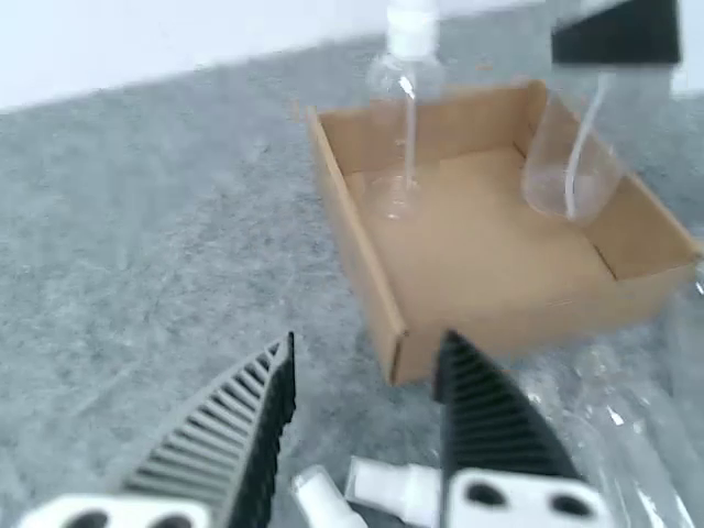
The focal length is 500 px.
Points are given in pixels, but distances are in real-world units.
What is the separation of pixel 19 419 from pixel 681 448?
0.318 m

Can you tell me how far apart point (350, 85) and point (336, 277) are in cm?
20.2

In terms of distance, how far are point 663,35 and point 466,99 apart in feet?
0.626

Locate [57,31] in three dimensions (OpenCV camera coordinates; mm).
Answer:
(-218, -175, 371)

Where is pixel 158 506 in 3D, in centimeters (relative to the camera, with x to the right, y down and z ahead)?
(-2.7, 3.4, 7.1)

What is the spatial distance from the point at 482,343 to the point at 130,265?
0.690 ft

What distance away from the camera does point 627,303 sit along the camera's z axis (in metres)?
0.249

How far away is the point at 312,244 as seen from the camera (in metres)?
0.311

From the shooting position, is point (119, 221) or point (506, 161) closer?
point (119, 221)

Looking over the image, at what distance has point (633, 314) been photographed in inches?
10.34

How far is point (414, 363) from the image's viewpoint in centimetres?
23.2

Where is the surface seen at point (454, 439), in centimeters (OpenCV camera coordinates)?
(1.9, 3.1, 8.9)

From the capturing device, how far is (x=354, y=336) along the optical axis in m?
0.270

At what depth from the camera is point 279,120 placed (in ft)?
1.277

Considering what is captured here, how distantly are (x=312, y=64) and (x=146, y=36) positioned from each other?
0.136 meters

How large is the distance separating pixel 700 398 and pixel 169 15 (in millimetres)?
437

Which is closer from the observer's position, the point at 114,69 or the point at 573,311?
the point at 573,311

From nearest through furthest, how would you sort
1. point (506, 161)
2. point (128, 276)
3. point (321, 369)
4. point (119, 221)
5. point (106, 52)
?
point (321, 369) → point (128, 276) → point (119, 221) → point (506, 161) → point (106, 52)

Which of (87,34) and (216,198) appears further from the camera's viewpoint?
(87,34)

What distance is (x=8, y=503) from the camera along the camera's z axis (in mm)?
220

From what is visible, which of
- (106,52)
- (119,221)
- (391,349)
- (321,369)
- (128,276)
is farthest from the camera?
(106,52)

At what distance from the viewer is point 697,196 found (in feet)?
1.103

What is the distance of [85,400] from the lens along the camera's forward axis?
24.9 centimetres
